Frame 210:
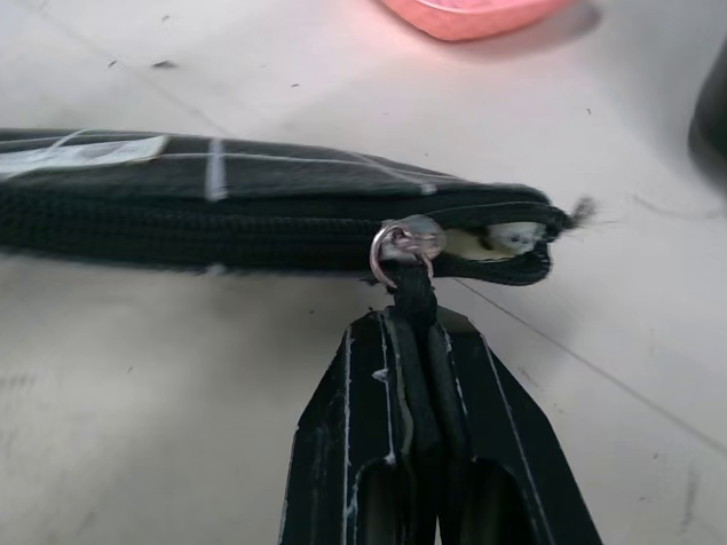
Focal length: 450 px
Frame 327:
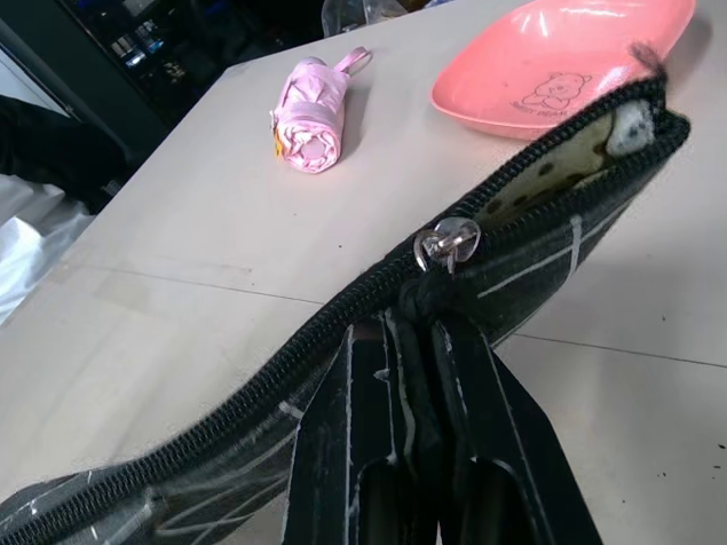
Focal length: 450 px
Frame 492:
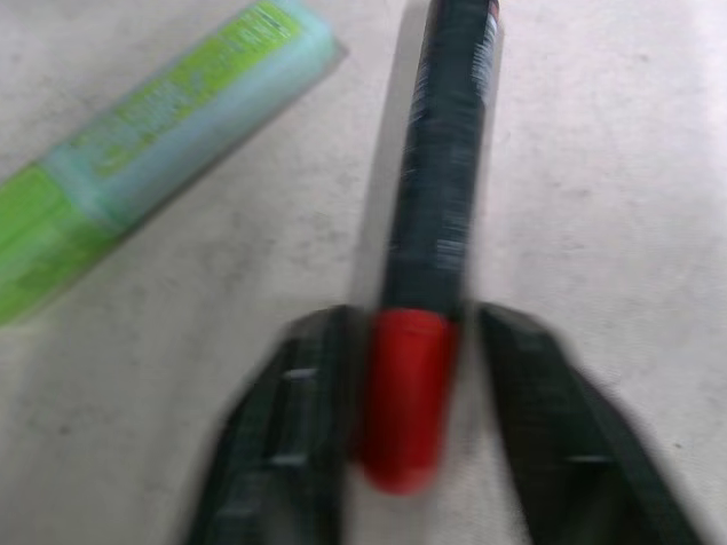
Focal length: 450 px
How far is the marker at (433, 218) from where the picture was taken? 0.099 m.
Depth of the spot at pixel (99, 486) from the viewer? 0.089 m.
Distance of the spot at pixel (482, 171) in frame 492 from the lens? 0.113 m.
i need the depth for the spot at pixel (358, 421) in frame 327 0.061 m.
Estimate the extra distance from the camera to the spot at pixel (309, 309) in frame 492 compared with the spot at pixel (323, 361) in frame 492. 0.029 m.
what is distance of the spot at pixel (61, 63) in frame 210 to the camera 0.230 m.
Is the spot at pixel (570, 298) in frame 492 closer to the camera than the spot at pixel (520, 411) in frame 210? No.
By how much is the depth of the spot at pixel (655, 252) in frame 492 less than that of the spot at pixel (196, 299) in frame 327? 0.254 m.
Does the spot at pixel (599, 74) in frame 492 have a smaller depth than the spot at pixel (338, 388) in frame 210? No.
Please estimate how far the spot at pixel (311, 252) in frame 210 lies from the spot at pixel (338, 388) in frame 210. 0.027 m.
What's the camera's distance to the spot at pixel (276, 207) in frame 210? 0.084 m.
